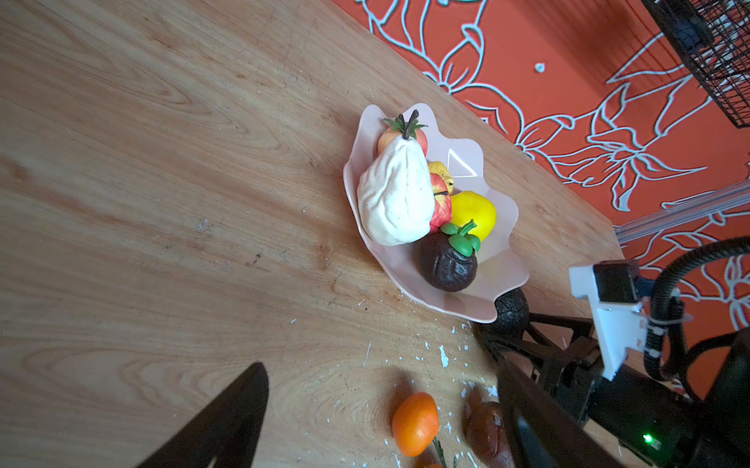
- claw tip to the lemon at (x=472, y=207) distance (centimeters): 24.5
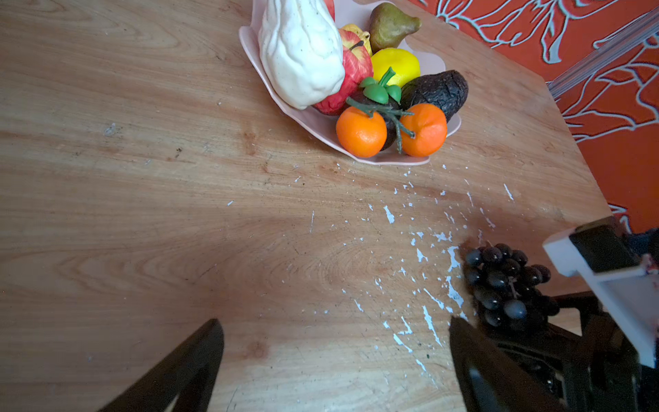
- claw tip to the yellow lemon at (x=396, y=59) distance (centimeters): 26.5
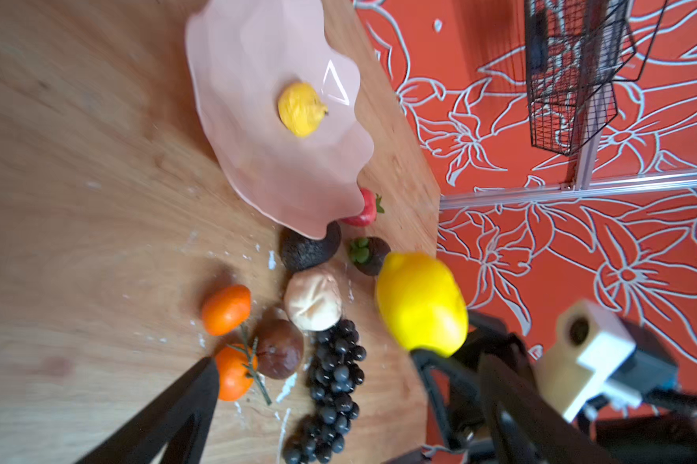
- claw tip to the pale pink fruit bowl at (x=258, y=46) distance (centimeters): 30.2
